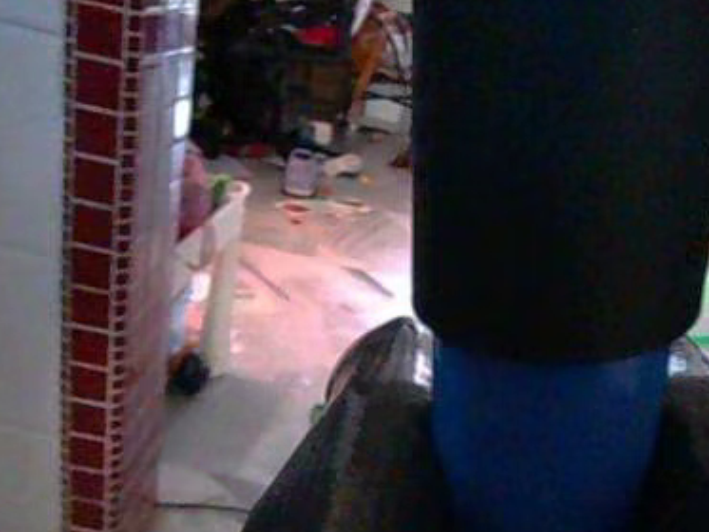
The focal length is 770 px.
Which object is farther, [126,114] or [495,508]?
[126,114]

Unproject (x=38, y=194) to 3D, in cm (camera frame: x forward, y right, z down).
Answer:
(84.5, -32.2, -7.2)

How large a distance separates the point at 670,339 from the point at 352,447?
27 millimetres

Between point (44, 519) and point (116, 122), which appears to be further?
point (44, 519)

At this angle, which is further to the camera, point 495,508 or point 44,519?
point 44,519

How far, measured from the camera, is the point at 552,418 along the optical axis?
0.060 m

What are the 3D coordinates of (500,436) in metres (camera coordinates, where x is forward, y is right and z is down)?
(0.062, 0.012, 0.014)

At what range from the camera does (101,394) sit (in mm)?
906

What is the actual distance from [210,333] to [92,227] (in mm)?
661

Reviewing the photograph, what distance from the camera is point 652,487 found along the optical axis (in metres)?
0.066

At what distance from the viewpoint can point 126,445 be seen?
37.44 inches

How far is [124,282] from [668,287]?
2.777 ft

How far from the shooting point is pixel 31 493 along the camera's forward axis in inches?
38.68

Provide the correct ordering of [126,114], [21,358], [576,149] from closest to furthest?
[576,149] → [126,114] → [21,358]

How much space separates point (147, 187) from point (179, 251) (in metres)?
0.264

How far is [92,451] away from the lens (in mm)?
934

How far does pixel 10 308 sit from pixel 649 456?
3.040 feet

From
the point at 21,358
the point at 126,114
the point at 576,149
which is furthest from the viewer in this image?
the point at 21,358

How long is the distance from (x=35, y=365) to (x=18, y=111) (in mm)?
287

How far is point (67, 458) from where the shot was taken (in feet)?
3.108

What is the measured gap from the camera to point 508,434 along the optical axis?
61 millimetres

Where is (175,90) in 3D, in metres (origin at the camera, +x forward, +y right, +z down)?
(0.888, -0.193, -0.192)

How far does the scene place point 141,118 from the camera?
2.644 feet
